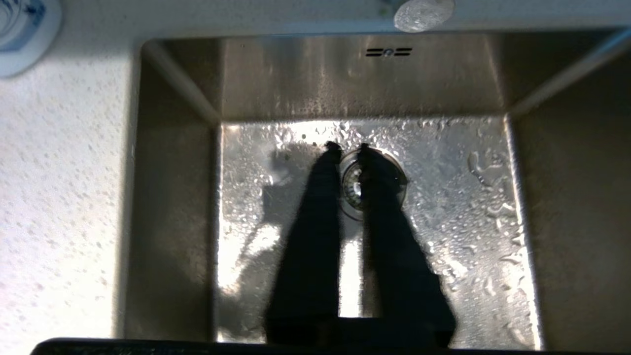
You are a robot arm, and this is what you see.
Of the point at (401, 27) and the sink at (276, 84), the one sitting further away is the sink at (276, 84).
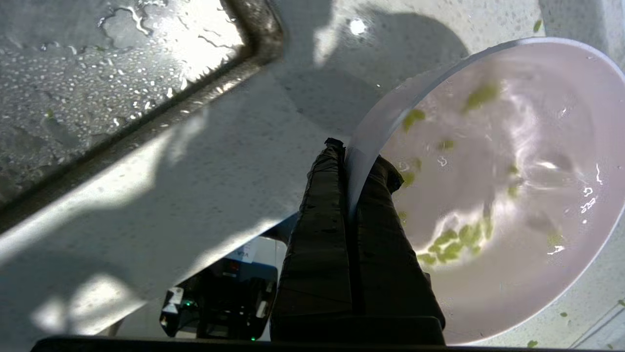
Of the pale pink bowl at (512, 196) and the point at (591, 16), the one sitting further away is the point at (591, 16).
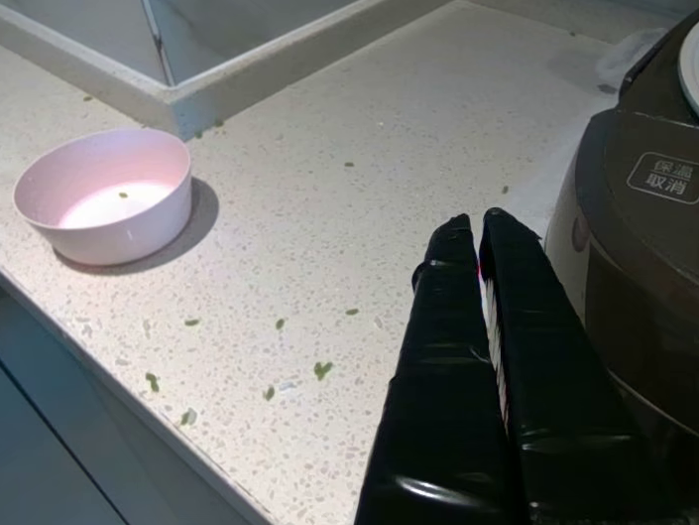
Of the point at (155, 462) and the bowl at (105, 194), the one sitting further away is the point at (155, 462).
